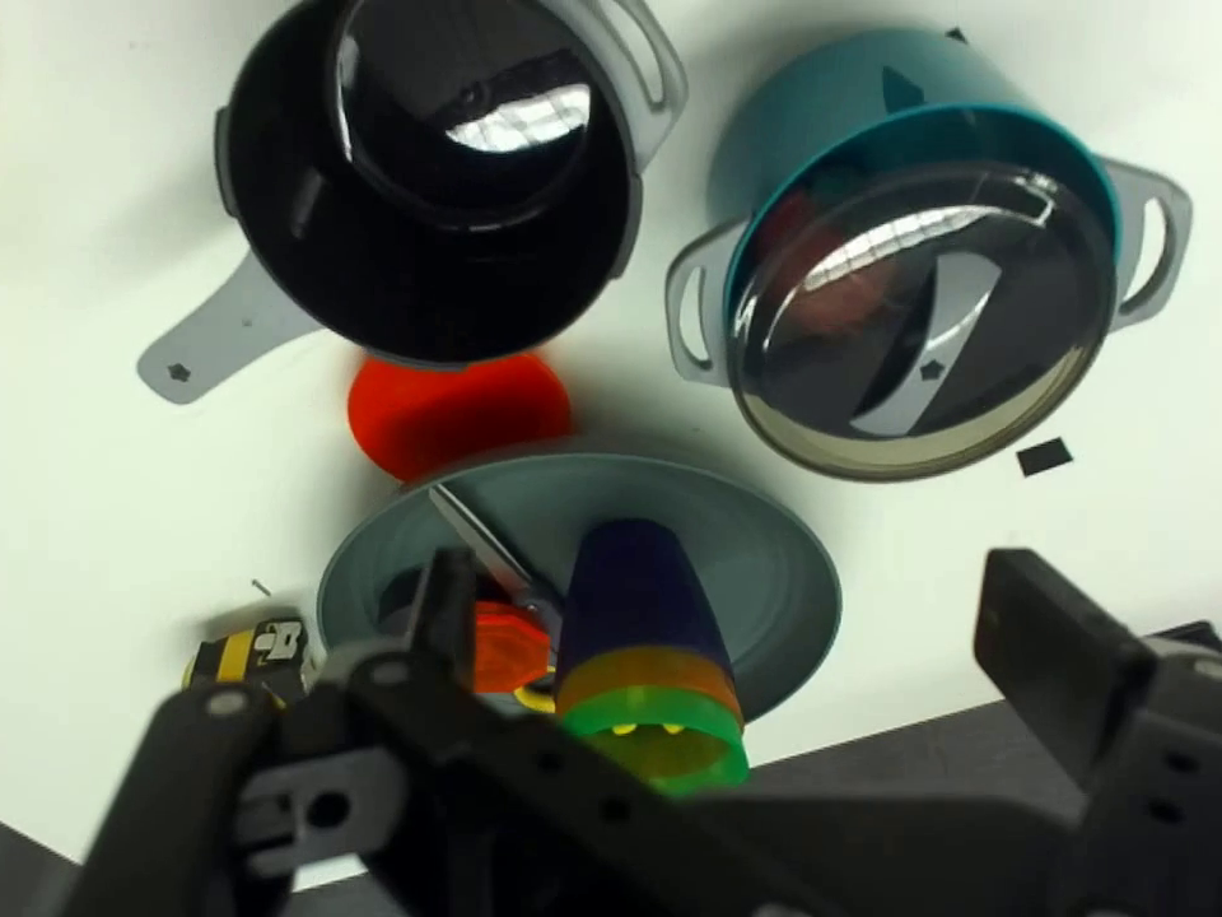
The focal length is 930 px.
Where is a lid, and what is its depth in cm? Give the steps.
Pixel: (924, 313)
Endpoints: (732, 347), (1115, 295)
Size in pixels = √((1115 − 732)² + (347 − 295)²) = 387 px
Real size ≈ 11.0 cm
Distance = focal length × real size / size in pixels = 930 × 11.0 / 387 = 26.4 cm
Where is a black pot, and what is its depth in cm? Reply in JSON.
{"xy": [443, 243], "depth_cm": 33.2}
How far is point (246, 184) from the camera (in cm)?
25.7
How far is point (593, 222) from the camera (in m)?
0.289
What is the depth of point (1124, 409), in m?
0.412
